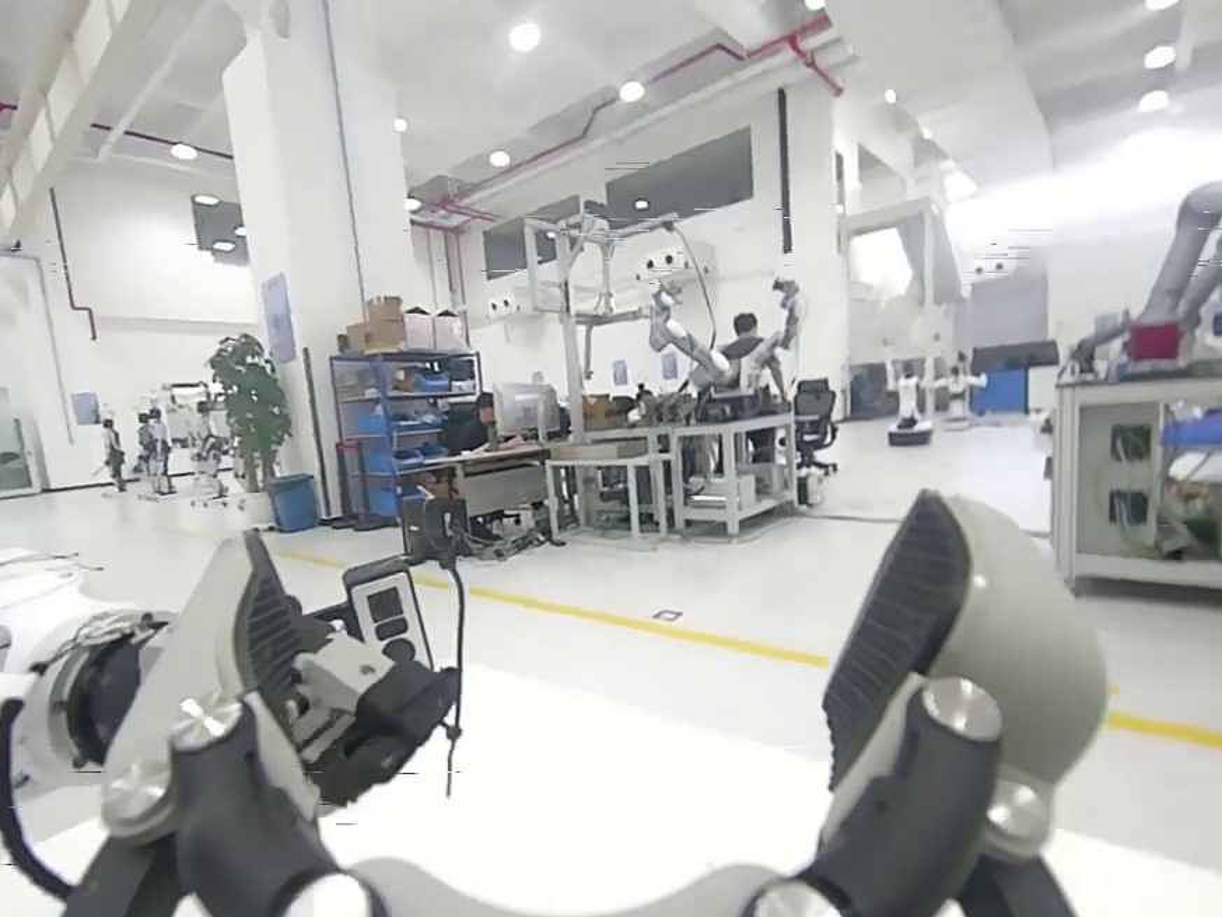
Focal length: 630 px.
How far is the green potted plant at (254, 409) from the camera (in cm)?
582.5
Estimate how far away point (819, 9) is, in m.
6.055
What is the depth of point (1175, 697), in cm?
187.6
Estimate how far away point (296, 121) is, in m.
5.399
